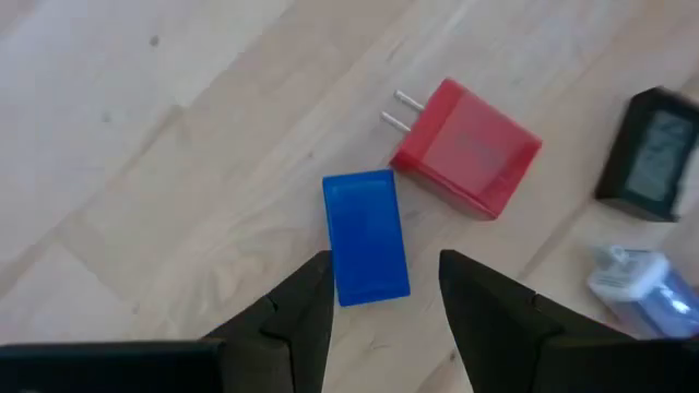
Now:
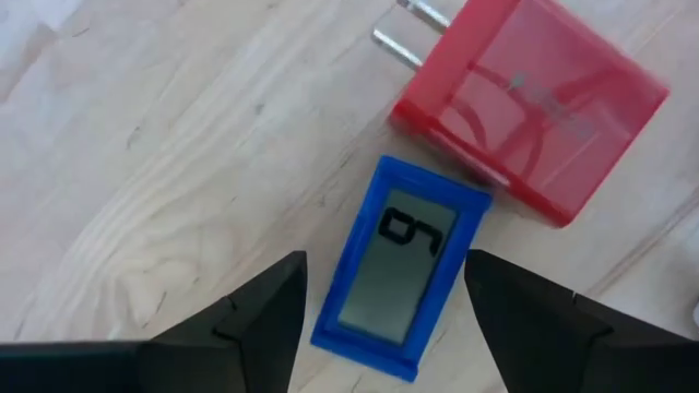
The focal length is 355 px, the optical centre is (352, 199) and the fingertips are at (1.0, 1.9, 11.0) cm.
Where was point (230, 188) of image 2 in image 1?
[291, 206]
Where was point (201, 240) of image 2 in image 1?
[269, 241]
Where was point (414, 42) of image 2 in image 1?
[404, 117]
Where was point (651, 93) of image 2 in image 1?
[532, 143]
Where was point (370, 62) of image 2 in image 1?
[378, 130]
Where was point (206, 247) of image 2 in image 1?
[272, 245]
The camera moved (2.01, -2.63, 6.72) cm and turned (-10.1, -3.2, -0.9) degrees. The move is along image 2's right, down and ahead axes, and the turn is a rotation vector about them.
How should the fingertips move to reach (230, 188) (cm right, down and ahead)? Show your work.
Same point in image 1: (291, 206)
Lens distortion: small
Corrected for the turn = (291, 206) rotated by (10.1, 3.2, 0.9) degrees = (311, 142)
Shift in x = 311 - 230 = 81 px
Pixels from centre = 311 - 352 = -41 px
Depth = (focal length * move right - pixels from centre * move ahead) / shift = (355 * 2.01 - (-41) * 6.72) / 81 = (713.55 - (-275.52)) / 81 = 989.07 / 81 = 12.2 cm
Right of the camera = (x - centre x) * depth / focal length = (230 - 352) * 12.2 / 355 = -4.2 cm
Down from the camera = (y - centre y) * depth / focal length = (188 - 199) * 12.2 / 355 = -0.4 cm
From the fingertips = (right, down, depth) - fingertips = (-4.2, -0.4, 12.2) - (1.0, 1.9, 11.0) = (-5.2, -2.3, 1.2) cm
Between the fingers? no
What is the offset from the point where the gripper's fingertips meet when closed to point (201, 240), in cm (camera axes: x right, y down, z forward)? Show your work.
Same point in image 1: (269, 241)
Lens distortion: small
Corrected for the turn = (269, 241) rotated by (10.1, 3.2, 0.9) degrees = (290, 177)
Shift in x = 290 - 201 = 89 px
Pixels from centre = 290 - 352 = -62 px
Depth = (focal length * move right - pixels from centre * move ahead) / shift = (355 * 2.01 - (-62) * 6.72) / 89 = (713.55 - (-416.64)) / 89 = 1130.19 / 89 = 12.7 cm
Right of the camera = (x - centre x) * depth / focal length = (201 - 352) * 12.7 / 355 = -5.4 cm
Down from the camera = (y - centre y) * depth / focal length = (240 - 199) * 12.7 / 355 = 1.5 cm
From the fingertips = (right, down, depth) - fingertips = (-5.4, 1.5, 12.7) - (1.0, 1.9, 11.0) = (-6.4, -0.4, 1.7) cm
Between the fingers? no
